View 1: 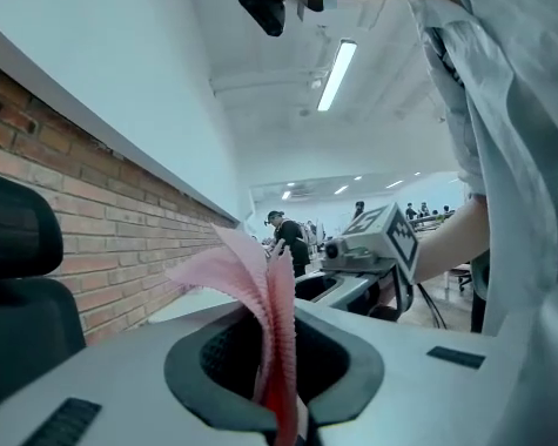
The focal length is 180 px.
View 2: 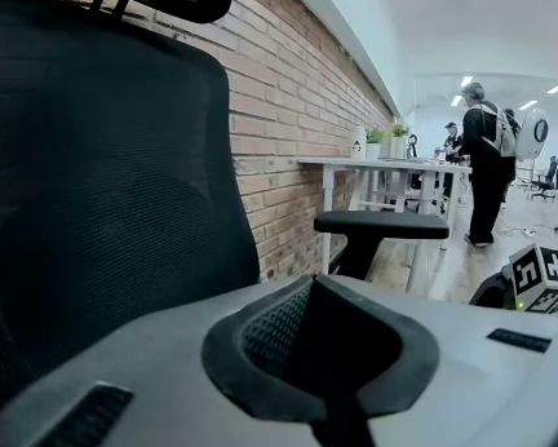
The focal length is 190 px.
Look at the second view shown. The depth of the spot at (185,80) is 32 centimeters.
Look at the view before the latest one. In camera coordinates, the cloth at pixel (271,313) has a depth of 9 centimeters.
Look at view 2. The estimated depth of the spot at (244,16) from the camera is 41 centimeters.
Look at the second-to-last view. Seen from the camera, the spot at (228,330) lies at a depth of 7 centimeters.
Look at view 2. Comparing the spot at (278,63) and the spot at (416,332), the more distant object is the spot at (278,63).
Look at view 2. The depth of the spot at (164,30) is 30 centimeters.
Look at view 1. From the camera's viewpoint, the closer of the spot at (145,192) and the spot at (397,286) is the spot at (397,286).
